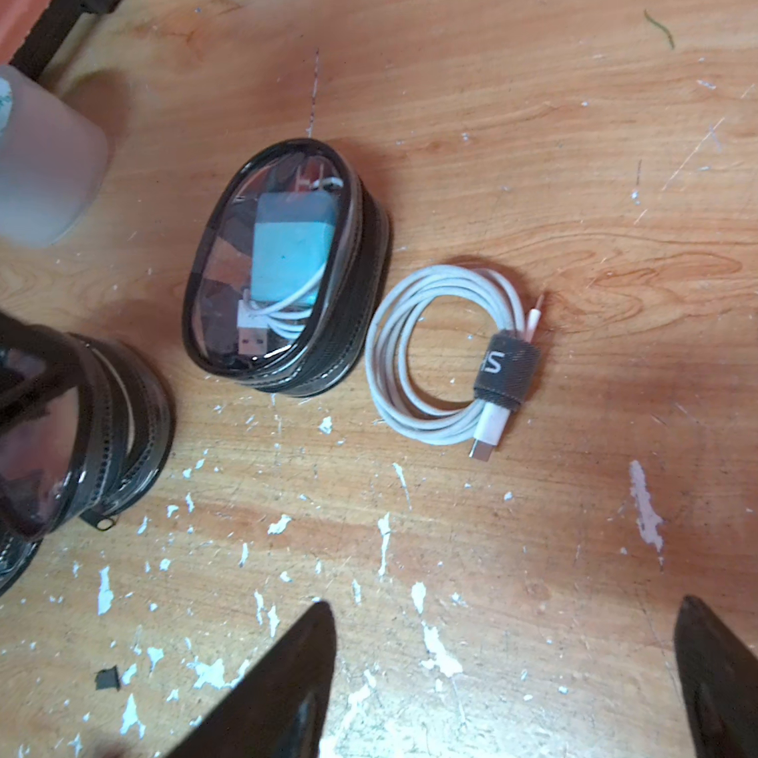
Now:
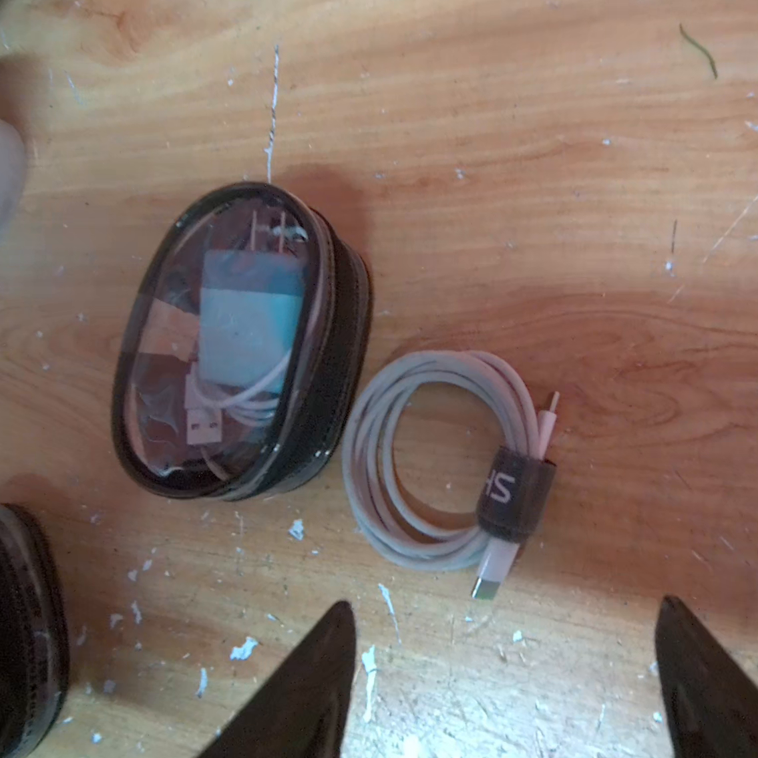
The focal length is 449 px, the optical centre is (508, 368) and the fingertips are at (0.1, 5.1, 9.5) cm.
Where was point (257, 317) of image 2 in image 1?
[299, 242]
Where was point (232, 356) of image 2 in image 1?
[278, 274]
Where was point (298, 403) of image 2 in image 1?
[330, 306]
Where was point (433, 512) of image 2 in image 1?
[440, 401]
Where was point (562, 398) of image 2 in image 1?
[546, 301]
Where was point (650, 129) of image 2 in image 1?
[620, 92]
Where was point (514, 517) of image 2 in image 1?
[504, 384]
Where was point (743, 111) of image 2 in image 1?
[695, 72]
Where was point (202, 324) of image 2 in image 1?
[255, 252]
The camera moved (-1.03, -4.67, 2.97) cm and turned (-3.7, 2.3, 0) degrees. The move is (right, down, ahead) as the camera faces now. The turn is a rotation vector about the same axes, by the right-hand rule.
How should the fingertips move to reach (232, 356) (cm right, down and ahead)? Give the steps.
In image 1: (278, 274)
Lens distortion: small
With the camera's turn undone = (278, 274) rotated by (3.7, -2.3, 0) degrees = (251, 241)
Parallax in y = 241 - 356 = -115 px
Pixels from centre = 241 - 368 = -127 px
Depth = (focal length × move down - pixels from centre × move ahead) / parallax = (449 × (-4.67) - (-127) × 2.97) / (-115) = (-2096.83 - (-377.19)) / (-115) = -1719.64 / (-115) = 15.0 cm
Right of the camera = (x - centre x) × depth / focal length = (232 - 508) × 15.0 / 449 = -9.2 cm
Down from the camera = (y - centre y) × depth / focal length = (356 - 368) × 15.0 / 449 = -0.4 cm
From the fingertips = (right, down, depth) - fingertips = (-9.2, -0.4, 15.0) - (0.1, 5.1, 9.5) = (-9.3, -5.5, 5.5) cm
Between the fingers? no
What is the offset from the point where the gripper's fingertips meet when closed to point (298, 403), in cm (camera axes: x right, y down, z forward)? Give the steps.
In image 1: (330, 306)
Lens distortion: small
With the camera's turn undone = (330, 306) rotated by (3.7, -2.3, 0) degrees = (307, 275)
Parallax in y = 275 - 403 = -128 px
Pixels from centre = 275 - 368 = -93 px
Depth = (focal length × move down - pixels from centre × move ahead) / parallax = (449 × (-4.67) - (-93) × 2.97) / (-128) = (-2096.83 - (-276.21)) / (-128) = -1820.62 / (-128) = 14.2 cm
Right of the camera = (x - centre x) × depth / focal length = (298 - 508) × 14.2 / 449 = -6.6 cm
Down from the camera = (y - centre y) × depth / focal length = (403 - 368) × 14.2 / 449 = 1.1 cm
From the fingertips = (right, down, depth) - fingertips = (-6.6, 1.1, 14.2) - (0.1, 5.1, 9.5) = (-6.7, -4.0, 4.7) cm
Between the fingers? no
